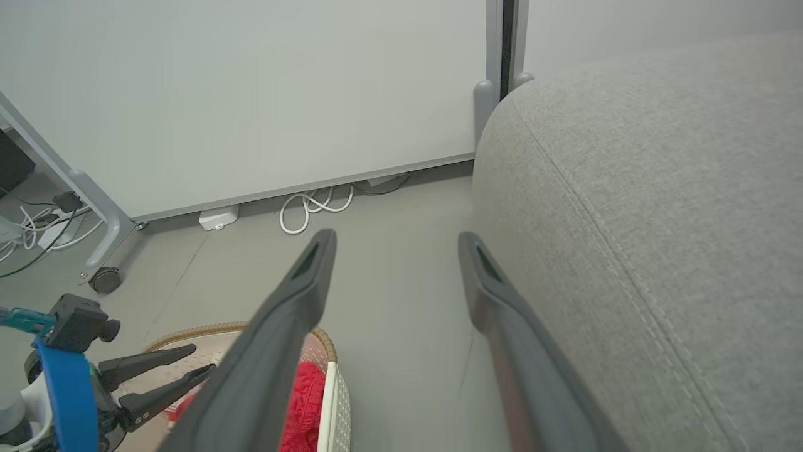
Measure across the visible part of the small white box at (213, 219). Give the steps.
Real span ≈ 10.0 cm
Edges: (199, 222), (238, 215)
Span in pixels = √((238 - 199)² + (222 - 215)²) = 40 px
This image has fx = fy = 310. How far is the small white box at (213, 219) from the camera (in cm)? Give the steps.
Depth = focal length × real span / span in pixels = 310 × 10.0 / 40 = 77.5 cm
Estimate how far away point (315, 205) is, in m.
0.807
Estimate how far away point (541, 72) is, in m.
0.605
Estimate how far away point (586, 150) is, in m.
0.221
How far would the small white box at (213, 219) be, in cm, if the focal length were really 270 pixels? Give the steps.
Depth = focal length × real span / span in pixels = 270 × 10.0 / 40 = 67.5 cm
